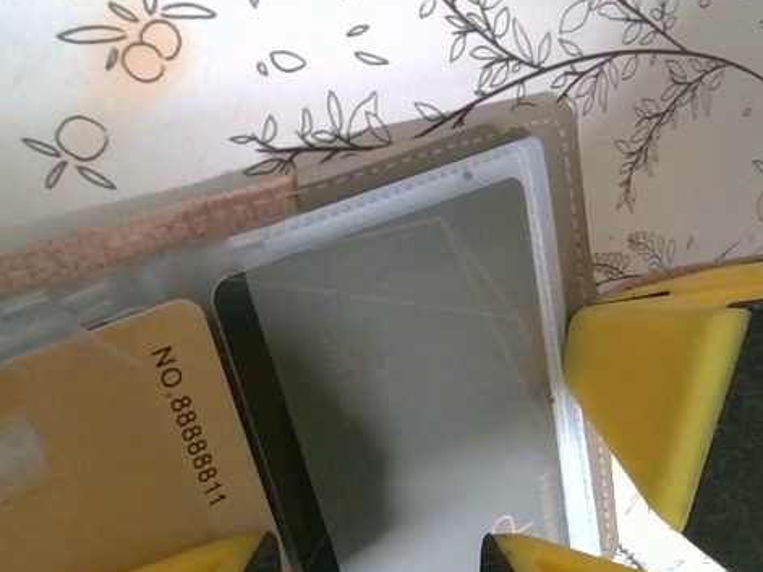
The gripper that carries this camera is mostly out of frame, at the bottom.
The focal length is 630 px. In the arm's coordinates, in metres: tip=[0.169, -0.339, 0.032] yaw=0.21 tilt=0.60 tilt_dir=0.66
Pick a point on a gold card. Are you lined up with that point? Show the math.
Gold card: at (57, 461)
Spot straight below the gripper: (346, 532)
Error right in the image ≈ -0.040 m
Error up in the image ≈ 0.022 m
Image right, in the arm's axes = (cos(yaw), sin(yaw)) = (cos(0.21), sin(0.21)) = (0.978, 0.208)
Image up, in the arm's axes = (-sin(yaw), cos(yaw)) = (-0.208, 0.978)
Move = error right × image right + error up × image up = -0.040 × (0.978, 0.208) + 0.022 × (-0.208, 0.978) = (-0.044, 0.013) m
Goal = tip + move = (0.169, -0.339) + (-0.044, 0.013) = (0.125, -0.326) m
Length of the move = √((-0.044)² + 0.013²) = 0.046 m
Lined up (within 0.02 m)? 0.046 ≥ 0.02, so no
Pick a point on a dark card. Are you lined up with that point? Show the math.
Dark card: at (396, 381)
Spot straight below the gripper: (346, 532)
Error right in the image ≈ 0.010 m
Error up in the image ≈ 0.023 m
Image right, in the arm's axes = (cos(yaw), sin(yaw)) = (cos(0.21), sin(0.21)) = (0.978, 0.208)
Image up, in the arm's axes = (-sin(yaw), cos(yaw)) = (-0.208, 0.978)
Move = error right × image right + error up × image up = 0.010 × (0.978, 0.208) + 0.023 × (-0.208, 0.978) = (0.005, 0.025) m
Goal = tip + move = (0.169, -0.339) + (0.005, 0.025) = (0.174, -0.314) m
Length of the move = √(0.005² + 0.025²) = 0.025 m
Lined up (within 0.02 m)? 0.025 ≥ 0.02, so no
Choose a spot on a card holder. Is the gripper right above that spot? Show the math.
Card holder: at (566, 154)
Spot straight below the gripper: (346, 532)
Error right in the image ≈ 0.054 m
Error up in the image ≈ 0.060 m
Image right, in the arm's axes = (cos(yaw), sin(yaw)) = (cos(0.21), sin(0.21)) = (0.978, 0.208)
Image up, in the arm's axes = (-sin(yaw), cos(yaw)) = (-0.208, 0.978)
Move = error right × image right + error up × image up = 0.054 × (0.978, 0.208) + 0.060 × (-0.208, 0.978) = (0.040, 0.070) m
Goal = tip + move = (0.169, -0.339) + (0.040, 0.070) = (0.209, -0.269) m
Length of the move = √(0.040² + 0.070²) = 0.081 m
Lined up (within 0.02 m)? 0.081 ≥ 0.02, so no
